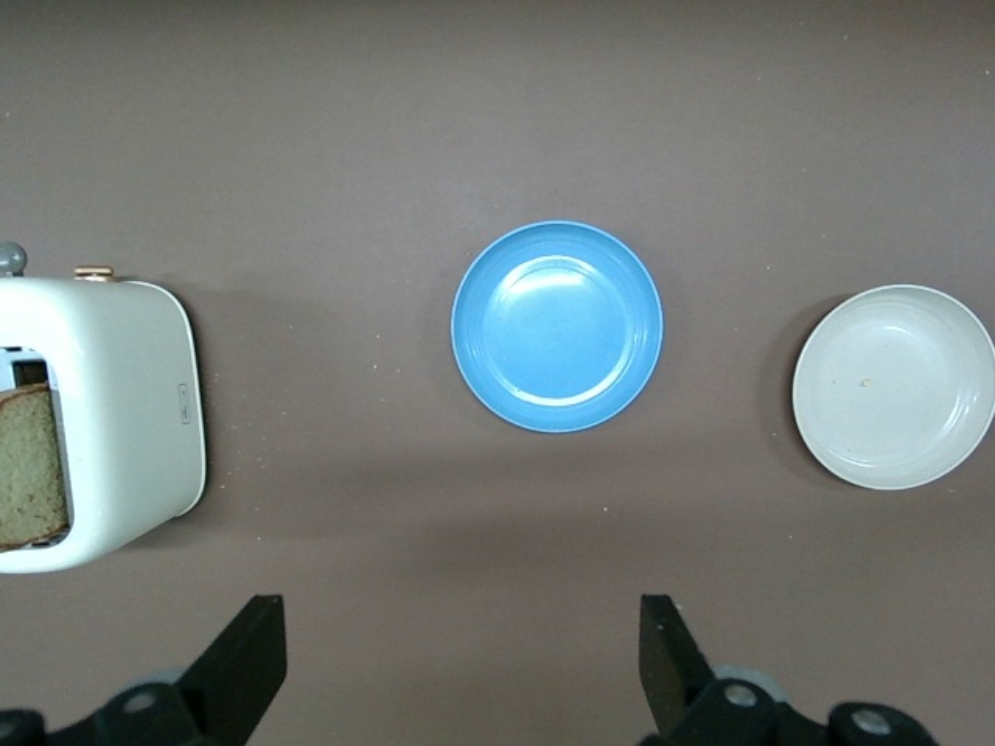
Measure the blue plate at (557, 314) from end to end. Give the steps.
Real span: about 19.9 cm
Edge pixels: (482, 401), (632, 252)
Apparent span = sqrt((632 - 482)^2 + (401 - 252)^2) = 211 px
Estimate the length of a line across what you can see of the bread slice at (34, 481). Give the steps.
Real span: about 11.4 cm
Edge pixels: (34, 384), (34, 541)
Apparent span = 541 - 384 = 157 px
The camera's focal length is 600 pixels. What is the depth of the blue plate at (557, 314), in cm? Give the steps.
Depth = focal length * real span / apparent span = 600 * 19.9 / 211 = 56.6 cm
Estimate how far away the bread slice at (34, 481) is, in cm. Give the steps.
Depth = focal length * real span / apparent span = 600 * 11.4 / 157 = 43.6 cm
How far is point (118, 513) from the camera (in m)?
0.464
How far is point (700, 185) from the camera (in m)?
0.577
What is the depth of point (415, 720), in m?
0.633
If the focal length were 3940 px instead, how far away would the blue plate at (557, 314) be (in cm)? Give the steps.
Depth = focal length * real span / apparent span = 3940 * 19.9 / 211 = 371.6 cm
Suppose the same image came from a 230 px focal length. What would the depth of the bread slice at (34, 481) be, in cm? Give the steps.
Depth = focal length * real span / apparent span = 230 * 11.4 / 157 = 16.7 cm
